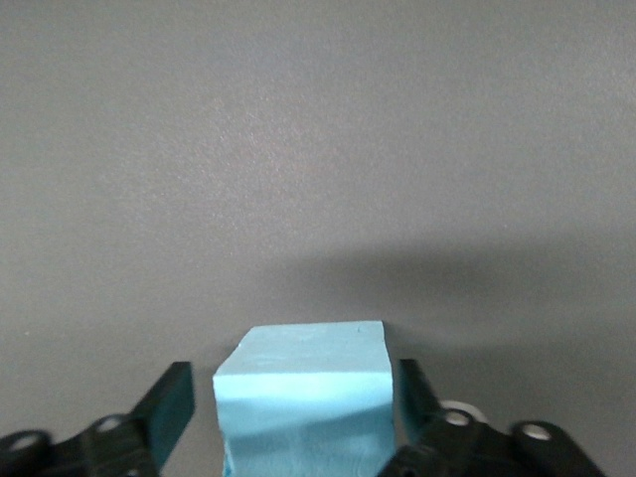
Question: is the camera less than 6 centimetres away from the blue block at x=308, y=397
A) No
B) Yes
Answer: A

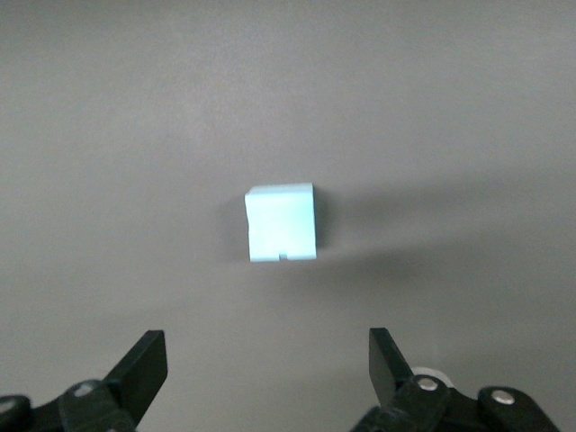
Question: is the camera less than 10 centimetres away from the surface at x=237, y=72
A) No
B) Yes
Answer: A

